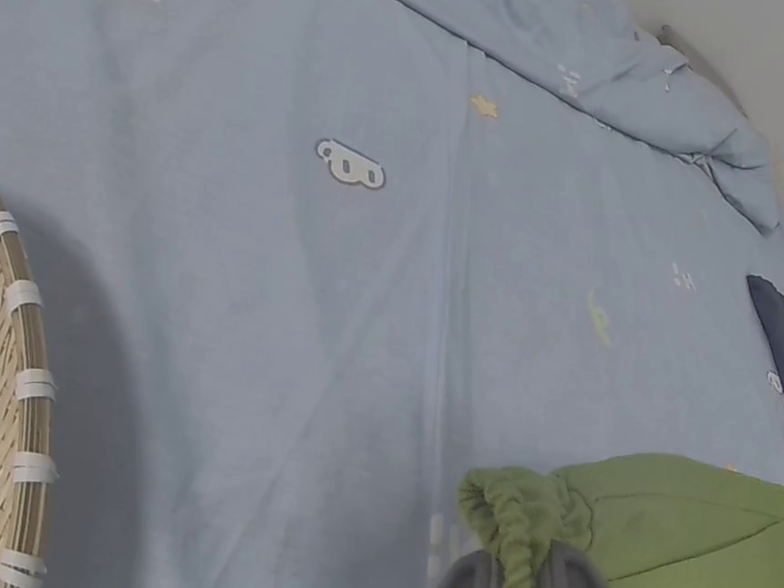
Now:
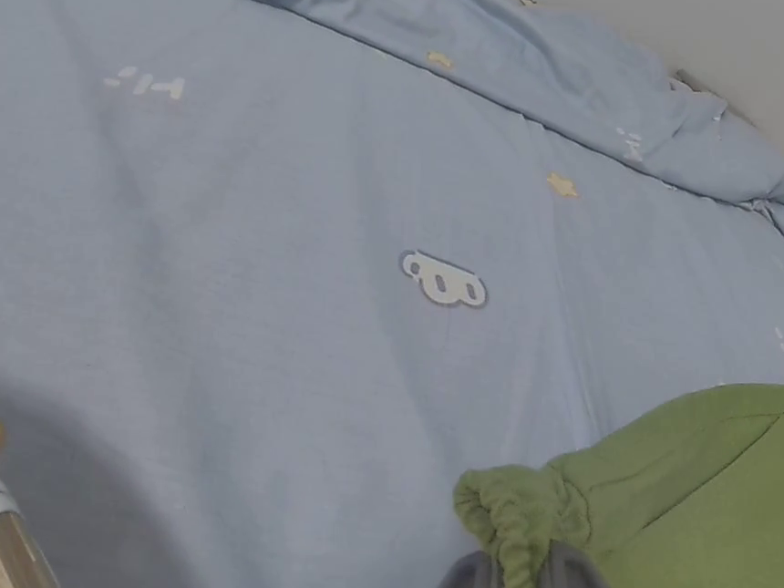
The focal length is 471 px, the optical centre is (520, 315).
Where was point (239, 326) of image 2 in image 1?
[181, 174]
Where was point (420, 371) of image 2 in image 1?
[313, 225]
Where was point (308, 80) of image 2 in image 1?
out of view
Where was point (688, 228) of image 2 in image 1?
[609, 163]
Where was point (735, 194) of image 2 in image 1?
[673, 144]
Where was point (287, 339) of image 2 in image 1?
[215, 187]
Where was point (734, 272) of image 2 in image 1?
[646, 209]
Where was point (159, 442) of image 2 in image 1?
[111, 243]
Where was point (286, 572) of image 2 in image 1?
[182, 340]
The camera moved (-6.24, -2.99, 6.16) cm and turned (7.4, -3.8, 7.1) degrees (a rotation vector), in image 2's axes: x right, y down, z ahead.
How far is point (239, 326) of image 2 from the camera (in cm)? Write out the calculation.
Same point in image 1: (181, 174)
Lens distortion: too large to triangulate
Depth by eye ~ 17.5 cm
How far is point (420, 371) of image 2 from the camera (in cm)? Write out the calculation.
Same point in image 1: (313, 225)
Lens distortion: too large to triangulate
Depth by eye ~ 21.2 cm
